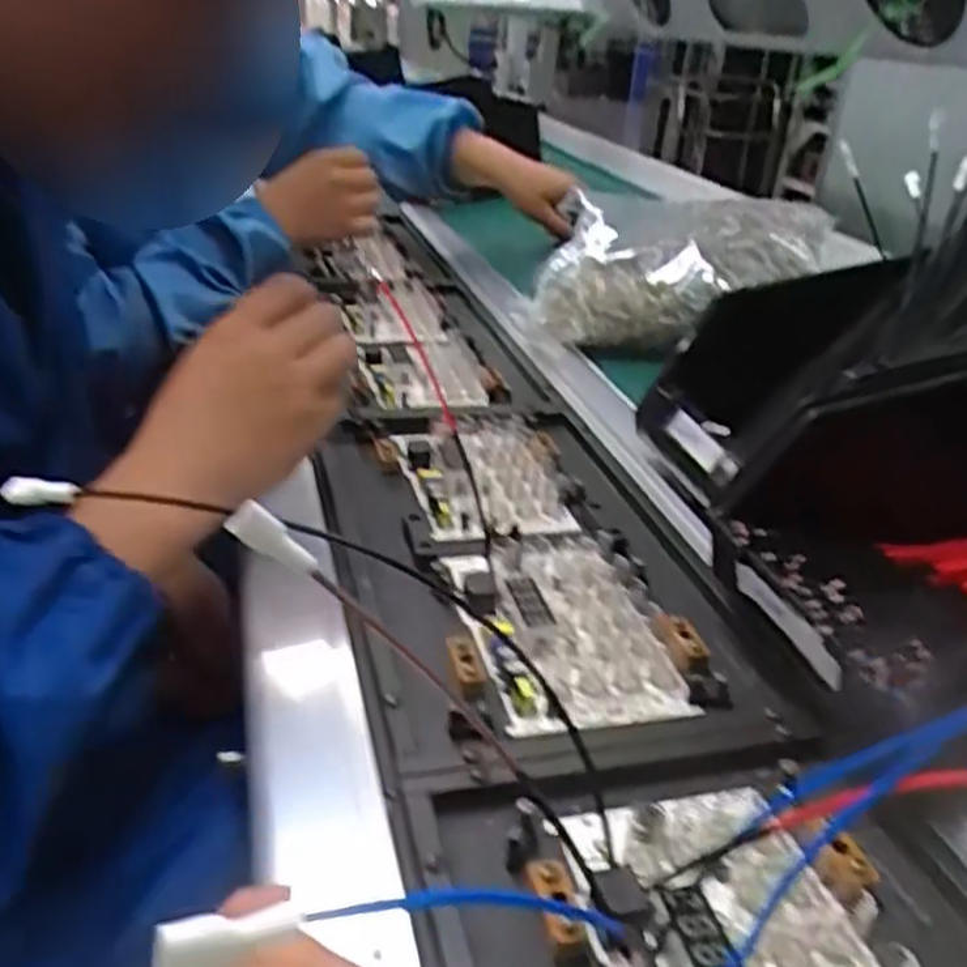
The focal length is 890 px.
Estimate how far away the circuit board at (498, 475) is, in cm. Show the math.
Opposite edges: (390, 439), (580, 530)
True span ≈ 13.6 cm
Span in the image = √((580 - 390)² + (530 - 439)²) = 211 px
Distance = focal length · true span / span in the image = 890 · 13.6 / 211 = 57.4 cm
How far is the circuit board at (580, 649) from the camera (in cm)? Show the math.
Opposite edges: (526, 542), (603, 727)
True span ≈ 10.1 cm
Span in the image = √((603 - 526)² + (727 - 542)²) = 200 px
Distance = focal length · true span / span in the image = 890 · 10.1 / 200 = 44.9 cm
